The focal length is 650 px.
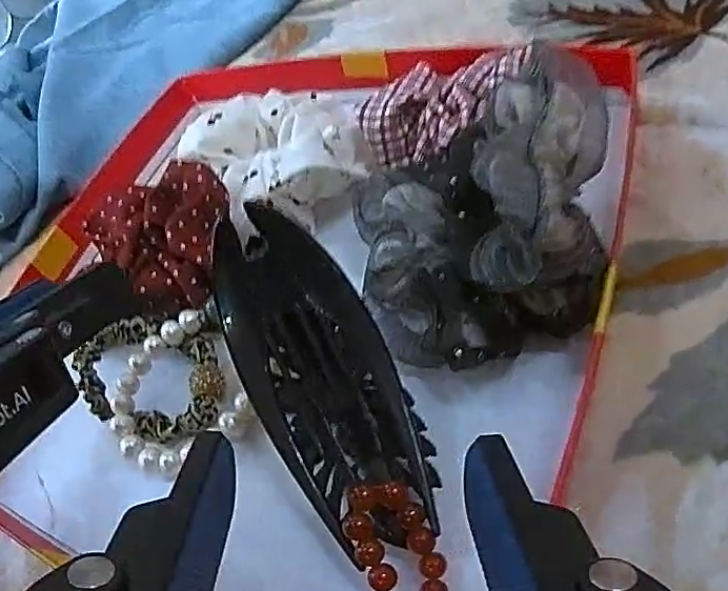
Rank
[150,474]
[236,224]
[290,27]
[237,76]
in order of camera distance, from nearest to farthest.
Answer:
[236,224], [150,474], [237,76], [290,27]

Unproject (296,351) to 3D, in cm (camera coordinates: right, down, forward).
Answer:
(-1.9, 1.6, 18.4)

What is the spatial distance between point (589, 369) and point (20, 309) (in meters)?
0.183

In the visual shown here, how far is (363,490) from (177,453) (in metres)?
0.082

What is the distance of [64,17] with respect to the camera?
0.537 meters

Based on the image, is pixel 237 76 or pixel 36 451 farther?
pixel 237 76

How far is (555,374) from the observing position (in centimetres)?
19.7

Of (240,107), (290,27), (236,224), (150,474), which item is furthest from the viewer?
(290,27)

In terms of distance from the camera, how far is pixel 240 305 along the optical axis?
18.6 centimetres

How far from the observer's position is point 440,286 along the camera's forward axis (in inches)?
7.56

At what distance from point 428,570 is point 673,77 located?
243 millimetres

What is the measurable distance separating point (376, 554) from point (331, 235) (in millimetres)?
142

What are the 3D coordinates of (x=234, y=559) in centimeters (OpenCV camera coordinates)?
(-4.1, 8.5, 19.4)

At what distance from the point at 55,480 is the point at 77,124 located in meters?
0.260

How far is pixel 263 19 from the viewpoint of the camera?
439 mm

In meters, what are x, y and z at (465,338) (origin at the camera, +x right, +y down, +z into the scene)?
(0.030, 0.013, 0.192)

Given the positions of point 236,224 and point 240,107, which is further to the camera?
point 240,107

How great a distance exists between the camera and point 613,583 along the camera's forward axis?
0.075 m

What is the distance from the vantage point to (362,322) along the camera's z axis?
18.5 centimetres

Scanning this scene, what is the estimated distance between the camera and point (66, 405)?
12.9 centimetres

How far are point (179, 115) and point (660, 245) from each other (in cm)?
28.2

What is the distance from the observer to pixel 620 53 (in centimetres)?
24.9

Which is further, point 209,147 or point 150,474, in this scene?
point 209,147
